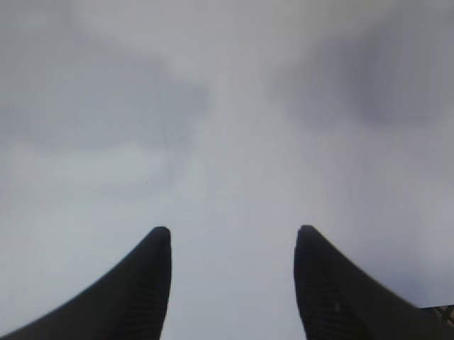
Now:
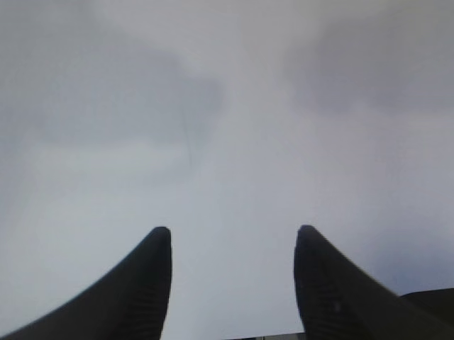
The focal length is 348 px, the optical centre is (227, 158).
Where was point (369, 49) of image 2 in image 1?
[339, 73]
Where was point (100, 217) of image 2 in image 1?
[73, 234]
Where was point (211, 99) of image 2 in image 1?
[187, 118]
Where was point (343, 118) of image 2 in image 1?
[315, 138]
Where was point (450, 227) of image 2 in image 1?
[418, 243]
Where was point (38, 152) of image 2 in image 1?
[10, 169]
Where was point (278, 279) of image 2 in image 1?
[252, 296]
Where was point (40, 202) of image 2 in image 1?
[10, 220]
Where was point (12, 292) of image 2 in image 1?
out of view
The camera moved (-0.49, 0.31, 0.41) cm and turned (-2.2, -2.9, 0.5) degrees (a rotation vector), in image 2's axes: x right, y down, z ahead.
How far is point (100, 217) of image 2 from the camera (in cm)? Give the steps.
Same point in image 1: (73, 234)
Lens distortion: small
Without the rotation = (73, 234) rotated by (2.2, 2.9, -0.5) degrees = (95, 220)
Disparity in x = 95 - 100 = -5 px, too small to triangulate
Estimated depth: about 26.0 cm
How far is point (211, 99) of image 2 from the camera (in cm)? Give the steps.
Same point in image 1: (187, 118)
Lens distortion: small
Without the rotation = (187, 118) rotated by (2.2, 2.9, -0.5) degrees = (204, 105)
Disparity in x = 204 - 211 = -7 px, too small to triangulate
Estimated depth: about 24.9 cm
